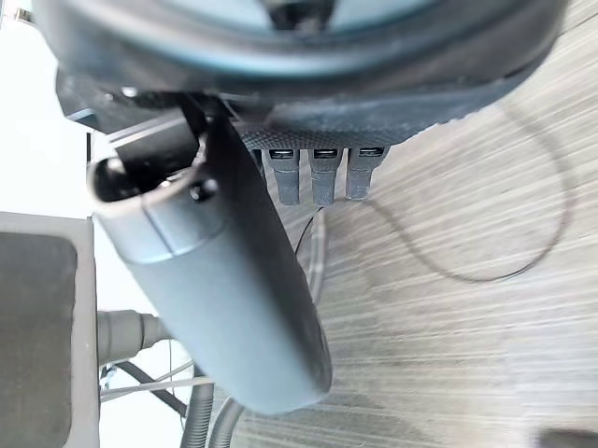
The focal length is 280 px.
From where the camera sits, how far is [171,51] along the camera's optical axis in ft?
0.151

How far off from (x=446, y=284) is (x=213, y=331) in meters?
0.619

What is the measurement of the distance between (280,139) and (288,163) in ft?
0.138

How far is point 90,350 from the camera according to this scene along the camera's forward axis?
0.304 metres

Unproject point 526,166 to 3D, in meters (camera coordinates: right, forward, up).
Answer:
(0.399, 0.503, 0.108)

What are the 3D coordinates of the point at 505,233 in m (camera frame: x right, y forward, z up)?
(0.374, 0.520, -0.012)

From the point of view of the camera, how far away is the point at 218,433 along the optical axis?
49.1 centimetres

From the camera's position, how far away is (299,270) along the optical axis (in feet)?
0.273

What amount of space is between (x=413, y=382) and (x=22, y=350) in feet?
2.167

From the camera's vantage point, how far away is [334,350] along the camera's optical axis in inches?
30.24

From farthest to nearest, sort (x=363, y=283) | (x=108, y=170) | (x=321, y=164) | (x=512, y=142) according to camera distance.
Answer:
1. (x=363, y=283)
2. (x=512, y=142)
3. (x=321, y=164)
4. (x=108, y=170)

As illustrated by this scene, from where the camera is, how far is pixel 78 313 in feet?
1.005

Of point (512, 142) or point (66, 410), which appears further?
point (512, 142)

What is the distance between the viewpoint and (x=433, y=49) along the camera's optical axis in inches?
1.96

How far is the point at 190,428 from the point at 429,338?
0.482 m

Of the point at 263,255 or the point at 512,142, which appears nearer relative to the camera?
the point at 263,255

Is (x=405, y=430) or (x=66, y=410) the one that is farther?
(x=405, y=430)

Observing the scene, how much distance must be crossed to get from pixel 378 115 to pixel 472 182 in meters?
0.592

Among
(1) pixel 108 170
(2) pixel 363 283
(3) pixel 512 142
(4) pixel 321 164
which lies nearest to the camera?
(1) pixel 108 170

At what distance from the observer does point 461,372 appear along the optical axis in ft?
1.840

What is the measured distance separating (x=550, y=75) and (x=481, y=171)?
7.38 inches

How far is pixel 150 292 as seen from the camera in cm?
6.0

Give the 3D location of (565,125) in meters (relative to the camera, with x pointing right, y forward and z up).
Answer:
(0.440, 0.467, 0.170)
